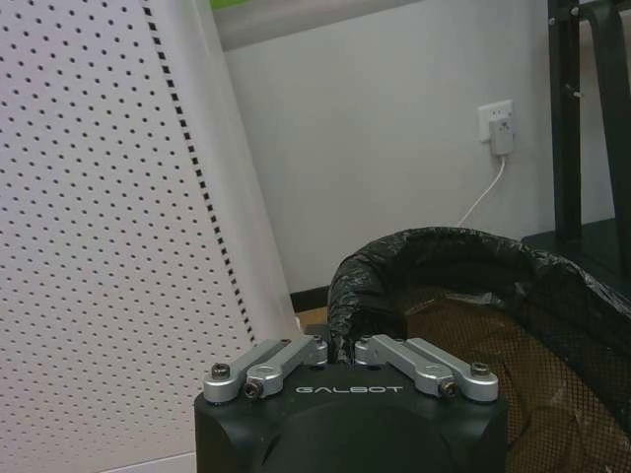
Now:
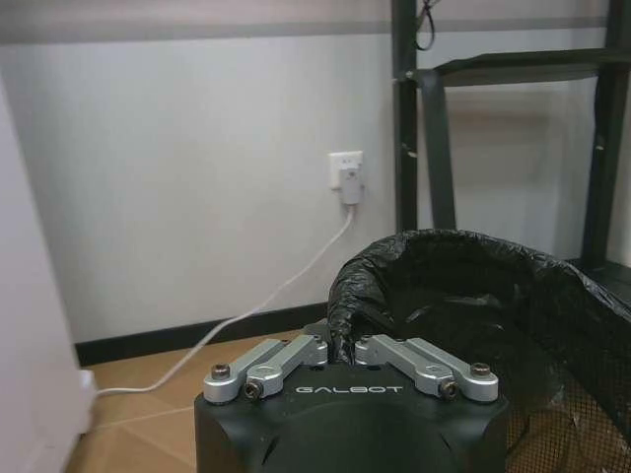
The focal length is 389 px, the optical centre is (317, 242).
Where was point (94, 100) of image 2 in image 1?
[269, 89]
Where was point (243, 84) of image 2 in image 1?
[394, 53]
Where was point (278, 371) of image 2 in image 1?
moved
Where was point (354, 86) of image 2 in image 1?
[502, 35]
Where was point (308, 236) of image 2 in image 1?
[460, 190]
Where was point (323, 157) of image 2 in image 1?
[473, 111]
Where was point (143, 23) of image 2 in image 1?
[305, 13]
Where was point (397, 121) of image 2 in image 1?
[557, 63]
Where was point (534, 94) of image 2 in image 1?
out of view
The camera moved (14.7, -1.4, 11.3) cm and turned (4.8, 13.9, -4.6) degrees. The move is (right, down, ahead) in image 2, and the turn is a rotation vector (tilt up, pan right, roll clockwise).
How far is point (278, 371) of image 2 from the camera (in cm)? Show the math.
In image 1: it moved, so can't triangulate
Depth by eye ≈ 13.6 cm
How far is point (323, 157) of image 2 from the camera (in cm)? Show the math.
In image 1: (473, 111)
Lens distortion: small
Without the rotation = (473, 111) rotated by (-4.8, -13.9, 4.6) degrees = (377, 162)
Parallax in x = 377 - 323 = 54 px
Pixels from centre = 377 - 317 = 60 px
Depth = (focal length × move right - pixels from centre × move ahead) / parallax = (389 × 14.7 - 60 × 11.3) / 54 = (5718.3 - 678) / 54 = 5040.3 / 54 = 93.3 cm
